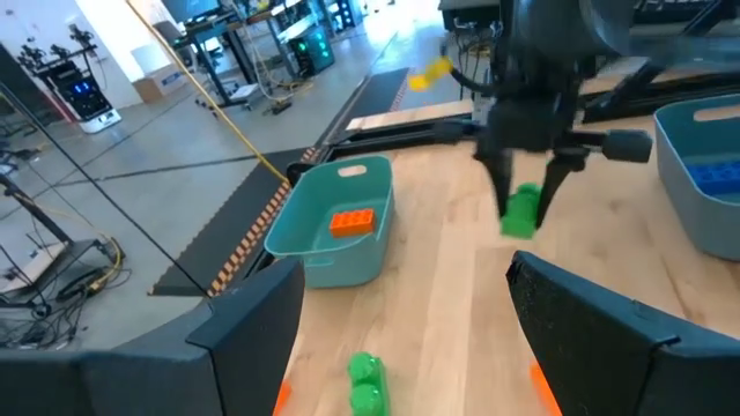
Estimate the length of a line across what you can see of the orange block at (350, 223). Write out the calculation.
Actual span: about 7.0 cm
Endpoints: (330, 227), (375, 220)
Span in the image = sqrt((375 - 330)^2 + (227 - 220)^2) = 46 px
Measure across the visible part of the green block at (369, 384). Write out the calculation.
Actual span: about 3.3 cm
Endpoints: (352, 386), (387, 383)
Span in the image = sqrt((387 - 352)^2 + (386 - 383)^2) = 35 px
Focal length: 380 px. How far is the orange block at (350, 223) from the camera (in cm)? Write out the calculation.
Distance = focal length * actual span / span in the image = 380 * 7.0 / 46 = 57.8 cm
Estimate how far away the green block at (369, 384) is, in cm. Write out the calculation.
Distance = focal length * actual span / span in the image = 380 * 3.3 / 35 = 35.8 cm
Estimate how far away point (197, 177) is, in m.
3.301
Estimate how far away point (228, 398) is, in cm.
6.4
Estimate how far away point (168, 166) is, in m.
3.746
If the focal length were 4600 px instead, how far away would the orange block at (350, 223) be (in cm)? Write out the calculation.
Distance = focal length * actual span / span in the image = 4600 * 7.0 / 46 = 700.0 cm
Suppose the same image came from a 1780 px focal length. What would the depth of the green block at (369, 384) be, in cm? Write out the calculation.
Distance = focal length * actual span / span in the image = 1780 * 3.3 / 35 = 167.8 cm
